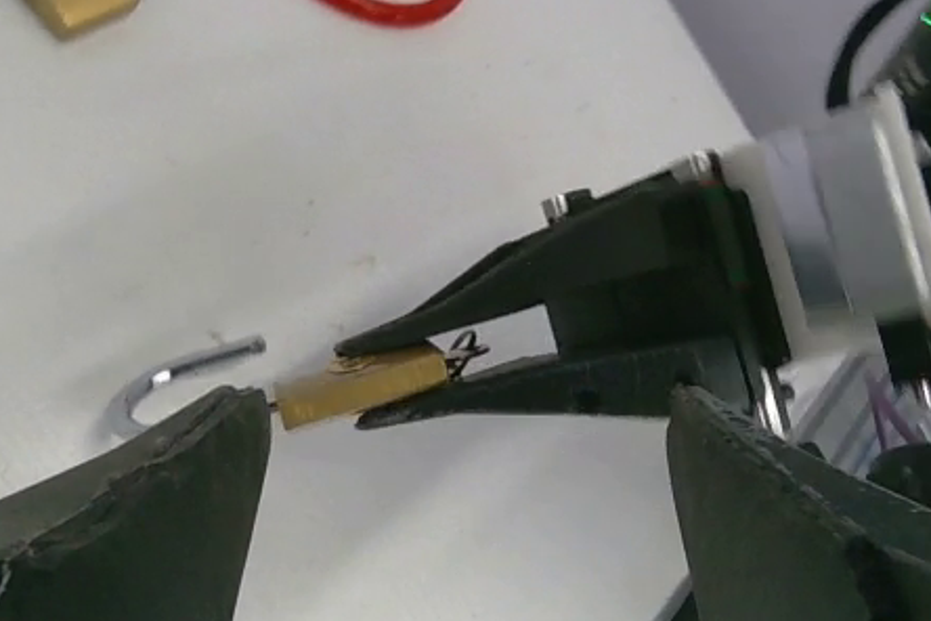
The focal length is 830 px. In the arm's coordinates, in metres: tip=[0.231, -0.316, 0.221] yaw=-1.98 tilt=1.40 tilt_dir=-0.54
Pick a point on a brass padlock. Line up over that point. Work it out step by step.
Brass padlock: pixel (353, 382)
Where the gripper would land: (141, 564)
Gap right in the picture ~ 0.020 m
Gap up in the picture ~ 0.038 m
Picture right, in the arm's axes = (cos(yaw), sin(yaw)) = (cos(-1.98), sin(-1.98)) = (-0.398, -0.917)
Picture up, in the arm's axes = (-sin(yaw), cos(yaw)) = (0.917, -0.398)
Move = gap right * picture right + gap up * picture up = 0.020 * (-0.398, -0.917) + 0.038 * (0.917, -0.398) = (0.027, -0.033) m
Target = tip + move = (0.231, -0.316) + (0.027, -0.033) = (0.258, -0.349) m
Distance to move = sqrt(0.027**2 + (-0.033)**2) = 0.043 m
Already lined up (within 0.02 m)? 0.043 >= 0.02, so no
